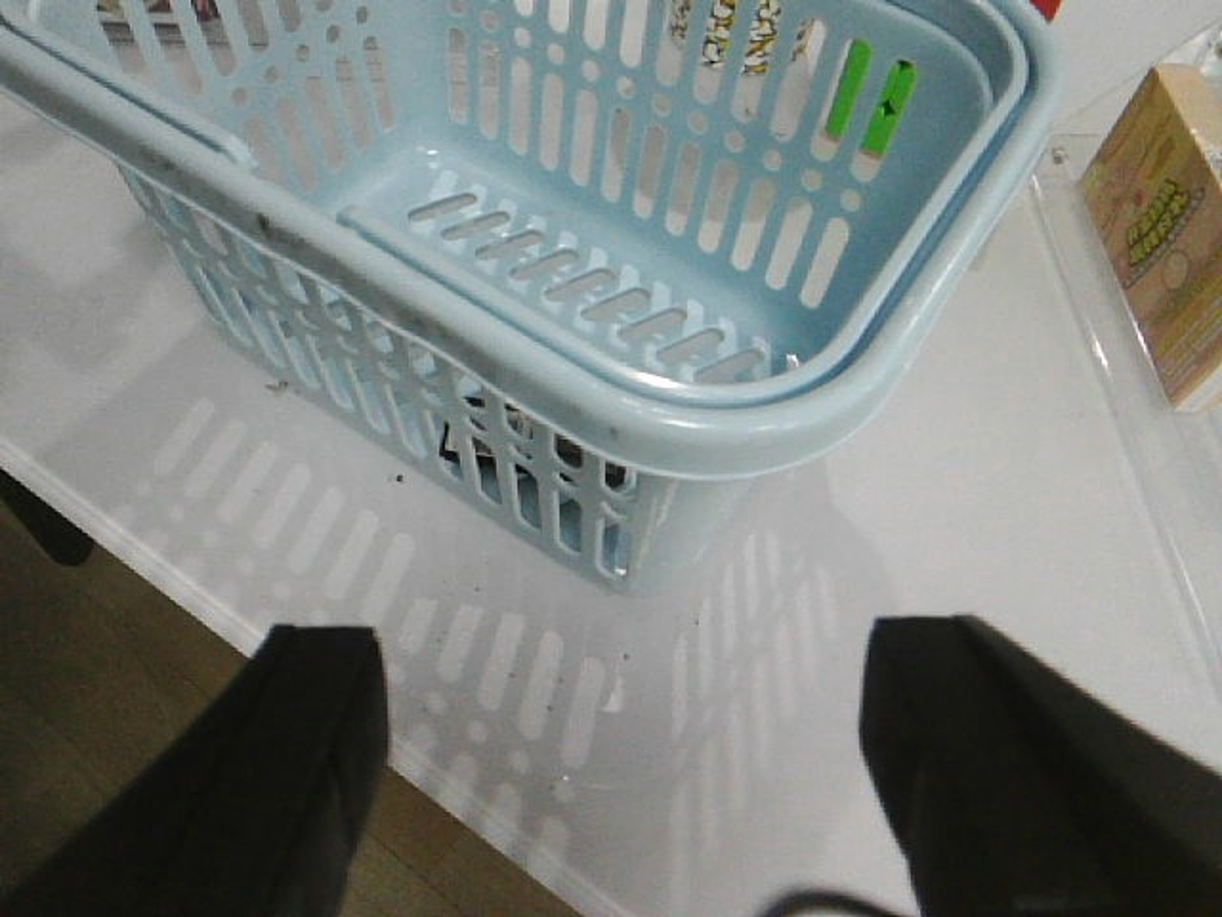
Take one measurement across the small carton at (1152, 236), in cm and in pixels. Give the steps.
Actual size ≈ 14.5 cm
Endpoints: (1152, 71), (1152, 362)
Apparent size = 362 - 71 = 291 px
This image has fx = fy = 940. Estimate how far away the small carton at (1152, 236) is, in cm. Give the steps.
Distance from the camera = focal length × actual size / apparent size = 940 × 14.5 / 291 = 46.8 cm
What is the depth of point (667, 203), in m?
0.453
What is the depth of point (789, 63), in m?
0.372
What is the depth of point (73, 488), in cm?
40.2
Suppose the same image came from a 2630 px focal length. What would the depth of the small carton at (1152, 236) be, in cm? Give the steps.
Distance from the camera = focal length × actual size / apparent size = 2630 × 14.5 / 291 = 131.0 cm
